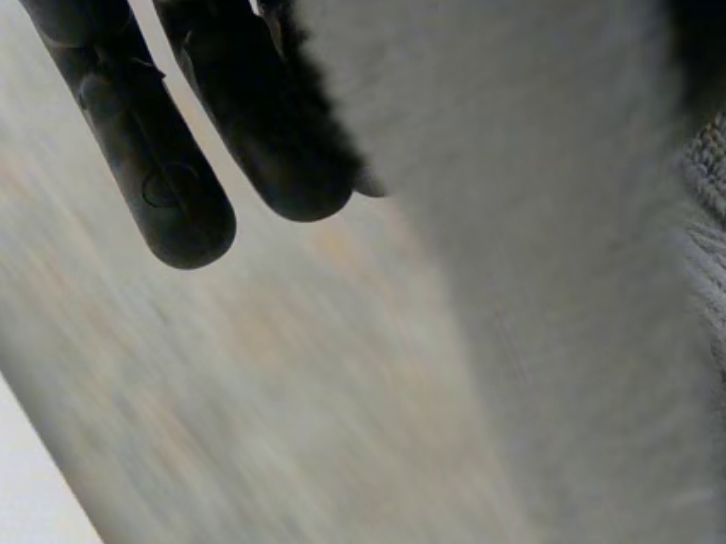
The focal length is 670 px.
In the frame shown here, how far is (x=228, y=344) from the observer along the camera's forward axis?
20.34 inches

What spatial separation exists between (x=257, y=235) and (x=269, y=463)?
17.4 cm

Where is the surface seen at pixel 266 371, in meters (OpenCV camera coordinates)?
(-0.073, 0.076, 0.514)

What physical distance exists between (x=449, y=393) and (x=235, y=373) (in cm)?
16.4

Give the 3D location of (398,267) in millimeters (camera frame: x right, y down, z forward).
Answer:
(28, -4, 521)

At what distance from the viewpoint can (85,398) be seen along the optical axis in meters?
0.51

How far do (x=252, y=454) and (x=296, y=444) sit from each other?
3.4 cm

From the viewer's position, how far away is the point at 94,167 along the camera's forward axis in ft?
1.75

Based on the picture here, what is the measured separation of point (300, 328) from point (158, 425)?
12.8 centimetres

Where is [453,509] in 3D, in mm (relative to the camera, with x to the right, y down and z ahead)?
(68, 177, 500)

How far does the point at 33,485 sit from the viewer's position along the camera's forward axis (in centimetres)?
49.6

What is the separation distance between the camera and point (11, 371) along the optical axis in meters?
0.52

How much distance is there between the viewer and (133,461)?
1.667ft

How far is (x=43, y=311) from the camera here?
1.713 feet

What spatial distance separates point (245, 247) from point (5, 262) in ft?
0.61

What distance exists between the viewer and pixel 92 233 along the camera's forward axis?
1.732ft

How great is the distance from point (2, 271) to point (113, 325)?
3.88 inches

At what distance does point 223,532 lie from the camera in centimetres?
50.2
